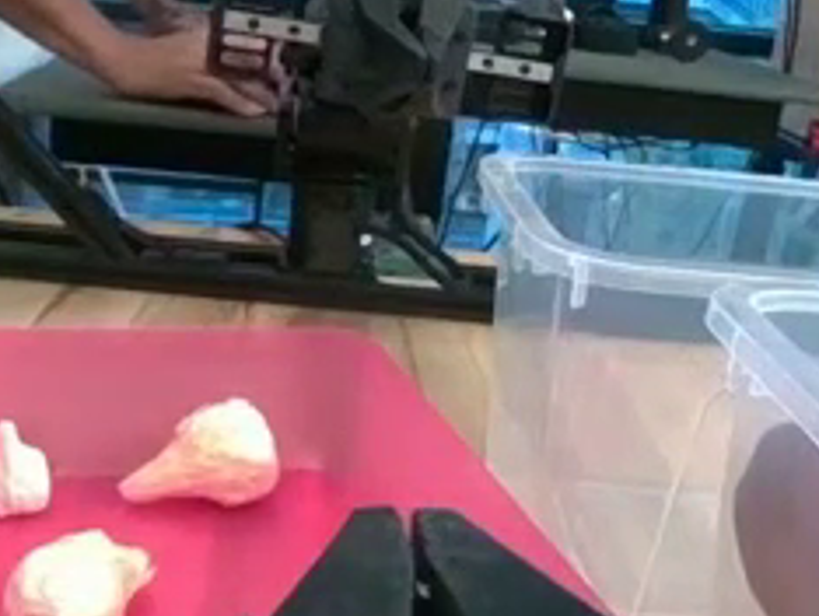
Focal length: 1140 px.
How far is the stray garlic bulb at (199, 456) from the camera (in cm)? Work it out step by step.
True size ~ 3.7 cm
Endpoints: (199, 411), (199, 498)
Size in pixels = 498 - 411 = 87 px
Distance = focal length * true size / size in pixels = 1140 * 3.7 / 87 = 48.5 cm
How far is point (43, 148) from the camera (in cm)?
74.9
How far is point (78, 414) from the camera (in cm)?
49.6
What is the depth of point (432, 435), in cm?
43.6
